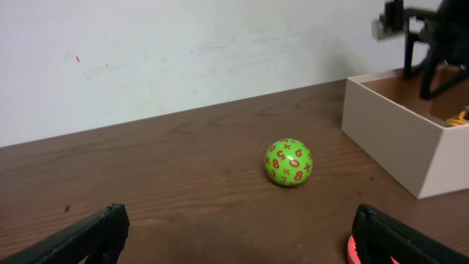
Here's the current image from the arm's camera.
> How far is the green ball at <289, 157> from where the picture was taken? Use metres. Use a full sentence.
The green ball at <289, 157> lies at roughly 0.309 metres from the camera.
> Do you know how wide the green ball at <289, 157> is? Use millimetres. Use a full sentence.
Edge to edge, the green ball at <289, 157> spans 63 millimetres.
